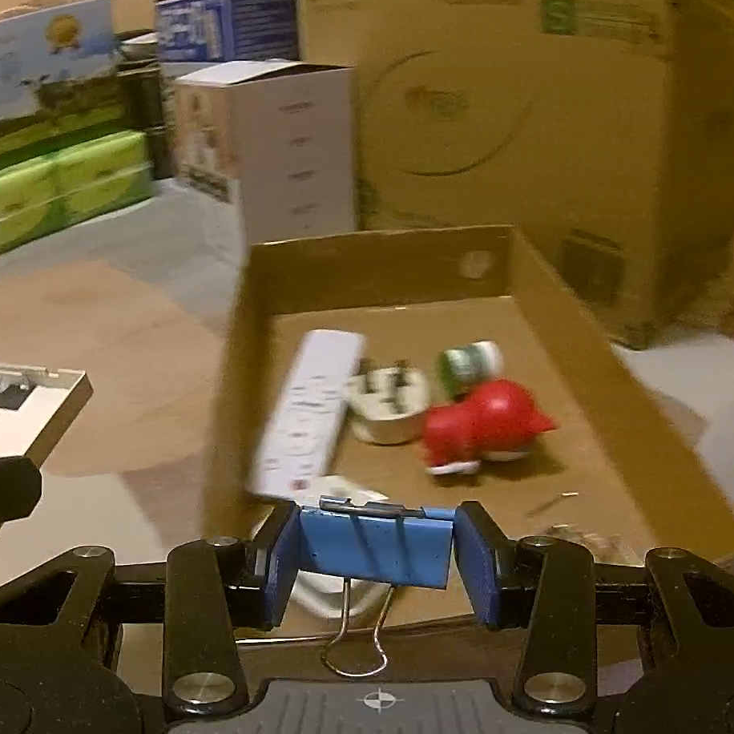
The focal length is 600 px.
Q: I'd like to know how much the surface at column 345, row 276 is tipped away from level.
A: 88 degrees
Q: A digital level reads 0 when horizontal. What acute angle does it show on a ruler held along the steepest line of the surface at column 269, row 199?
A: 89 degrees
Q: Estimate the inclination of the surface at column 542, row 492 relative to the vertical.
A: 88 degrees
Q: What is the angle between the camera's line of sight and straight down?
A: 55 degrees
